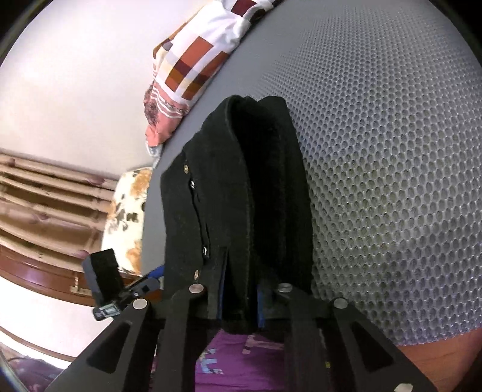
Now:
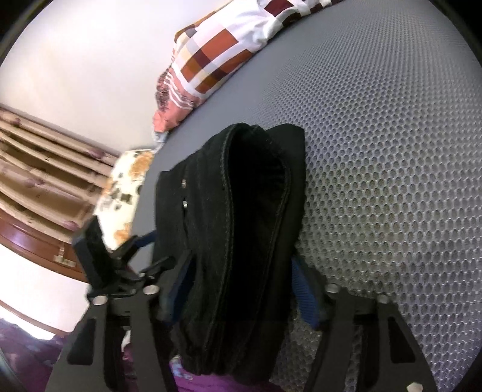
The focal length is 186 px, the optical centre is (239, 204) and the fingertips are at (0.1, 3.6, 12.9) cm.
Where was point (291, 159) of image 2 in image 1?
[286, 130]
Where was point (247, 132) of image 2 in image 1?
[241, 103]
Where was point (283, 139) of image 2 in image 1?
[275, 110]
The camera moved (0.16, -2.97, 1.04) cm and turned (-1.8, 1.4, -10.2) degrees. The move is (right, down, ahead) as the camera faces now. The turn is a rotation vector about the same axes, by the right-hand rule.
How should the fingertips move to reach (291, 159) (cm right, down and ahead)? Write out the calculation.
Match in image 1: (286, 130)
Lens distortion: too large to triangulate
Depth by eye ≈ 14.0 cm
Right of the camera ≈ 4.1 cm
Down from the camera ≈ -3.5 cm
From the fingertips = (right, down, depth) − fingertips = (4.1, -3.5, 14.0) − (0.1, 3.6, 12.9) = (4.0, -7.1, 1.1) cm
Between the fingers? no
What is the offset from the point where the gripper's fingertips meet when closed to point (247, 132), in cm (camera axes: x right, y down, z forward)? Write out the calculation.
Match in image 1: (241, 103)
Lens distortion: too large to triangulate
Depth by eye ≈ 11.6 cm
Right of the camera ≈ 0.5 cm
Down from the camera ≈ -4.7 cm
From the fingertips = (right, down, depth) − fingertips = (0.5, -4.7, 11.6) − (0.1, 3.6, 12.9) = (0.4, -8.3, -1.3) cm
Between the fingers? no
